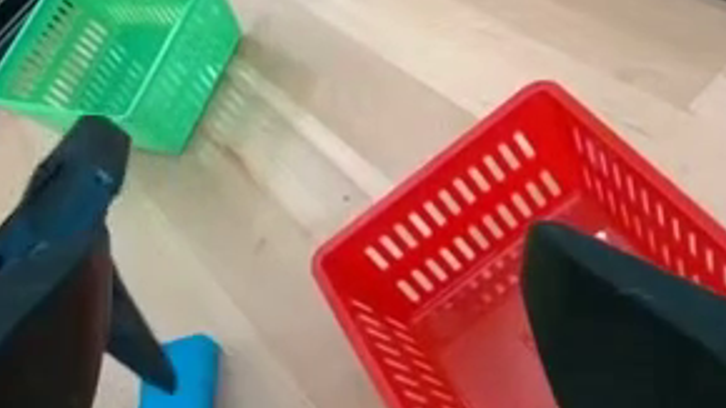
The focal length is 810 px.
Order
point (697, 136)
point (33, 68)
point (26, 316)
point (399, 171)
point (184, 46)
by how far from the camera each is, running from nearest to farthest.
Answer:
point (26, 316)
point (697, 136)
point (399, 171)
point (184, 46)
point (33, 68)

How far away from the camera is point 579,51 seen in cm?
37.4

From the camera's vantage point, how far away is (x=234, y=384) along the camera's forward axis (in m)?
0.374

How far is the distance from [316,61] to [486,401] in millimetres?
213

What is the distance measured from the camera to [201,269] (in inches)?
16.38

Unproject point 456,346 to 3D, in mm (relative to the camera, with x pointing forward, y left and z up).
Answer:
(332, -35, -55)

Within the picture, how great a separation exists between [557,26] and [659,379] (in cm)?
32.4

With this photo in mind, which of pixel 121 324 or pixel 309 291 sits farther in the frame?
pixel 309 291

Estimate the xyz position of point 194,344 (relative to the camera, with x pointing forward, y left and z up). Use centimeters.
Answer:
(37.8, 7.9, -6.5)

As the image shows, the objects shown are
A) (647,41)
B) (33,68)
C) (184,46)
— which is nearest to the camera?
(647,41)

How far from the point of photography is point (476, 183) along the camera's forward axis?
1.049 ft

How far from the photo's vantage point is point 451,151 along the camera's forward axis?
308mm

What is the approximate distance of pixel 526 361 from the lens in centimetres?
31.8

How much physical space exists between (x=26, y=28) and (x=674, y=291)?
0.502 metres

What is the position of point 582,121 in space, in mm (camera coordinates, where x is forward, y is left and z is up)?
(289, -74, 29)

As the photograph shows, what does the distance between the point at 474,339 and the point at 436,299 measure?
0.023m

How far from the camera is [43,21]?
514 millimetres

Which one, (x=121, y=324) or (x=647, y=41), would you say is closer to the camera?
(x=121, y=324)

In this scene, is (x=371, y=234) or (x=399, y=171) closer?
(x=371, y=234)

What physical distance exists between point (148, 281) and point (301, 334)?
0.105 meters

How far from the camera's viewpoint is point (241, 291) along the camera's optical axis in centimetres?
39.7

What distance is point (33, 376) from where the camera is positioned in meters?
0.077

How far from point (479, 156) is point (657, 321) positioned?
0.231m
